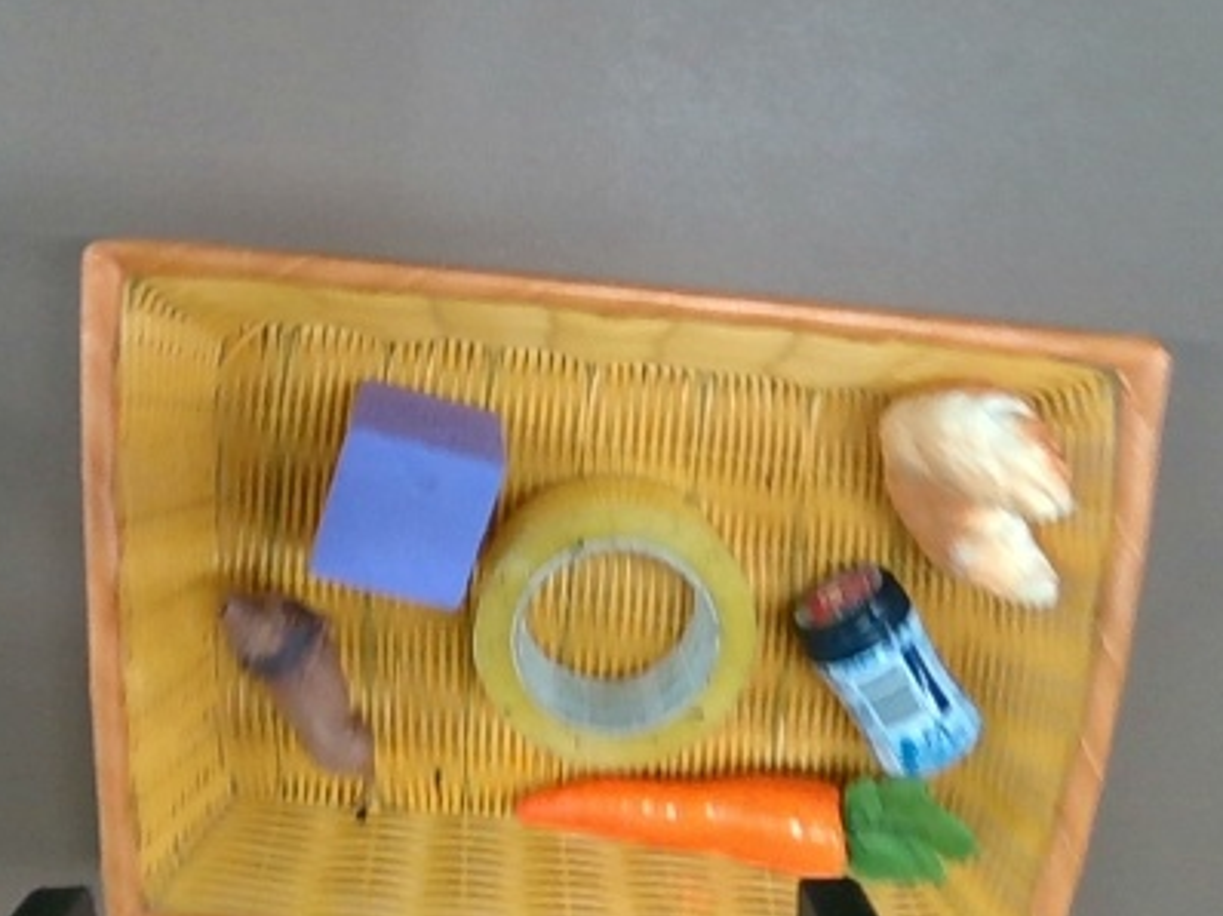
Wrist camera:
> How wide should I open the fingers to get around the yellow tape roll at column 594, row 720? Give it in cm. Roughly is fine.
I'd estimate 11 centimeters.
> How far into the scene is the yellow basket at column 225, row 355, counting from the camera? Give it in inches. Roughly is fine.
Somewhere near 19 inches.
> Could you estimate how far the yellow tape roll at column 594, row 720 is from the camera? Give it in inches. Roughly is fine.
It's about 19 inches away.
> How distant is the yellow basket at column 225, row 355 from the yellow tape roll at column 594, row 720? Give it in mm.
Estimated: 211 millimeters.
